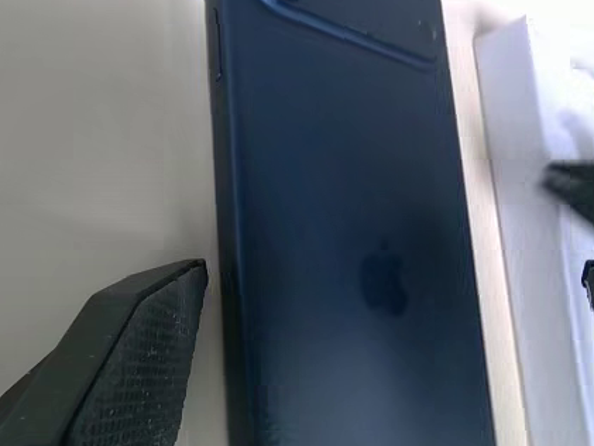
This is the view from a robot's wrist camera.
Work out how far the surface at (177, 225) is from the camera's viewpoint. Tell me briefly.
Answer: It's 108 mm away.
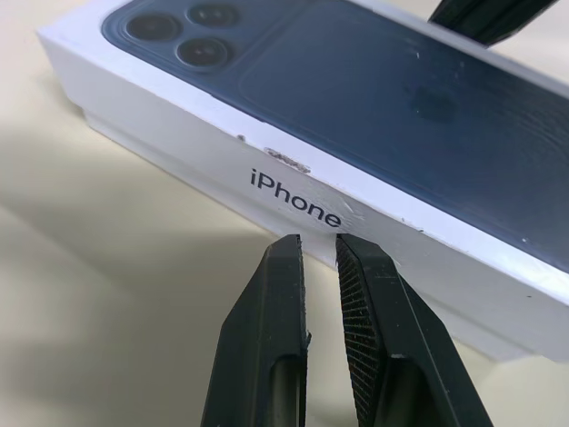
Work out how far the white box at pixel (167, 153) is from the camera's viewpoint. Tell me briefly.
Answer: It's 116 mm away.
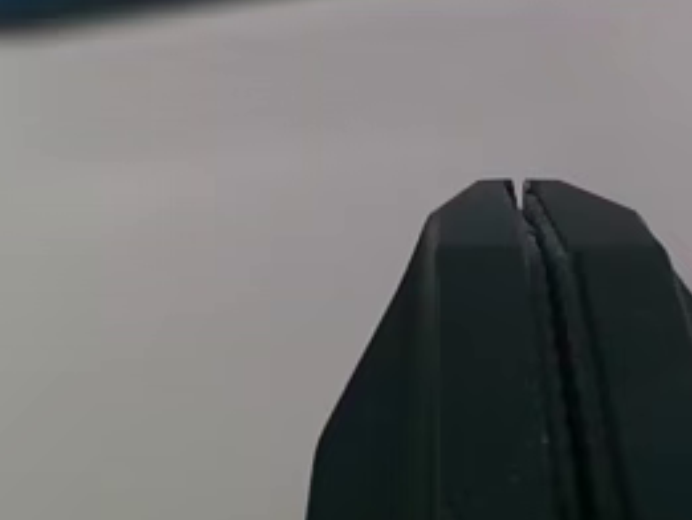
Work out how far the surface at (505, 184) is from the camera's viewpoint. Tell me briefly.
Answer: It's 92 mm away.
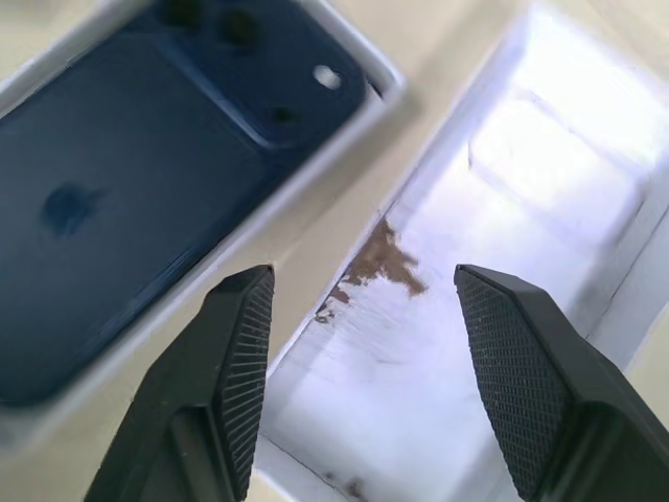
Work out how far the surface at (411, 370) is from the camera's viewpoint. Tell me briefly.
Answer: It's 181 mm away.
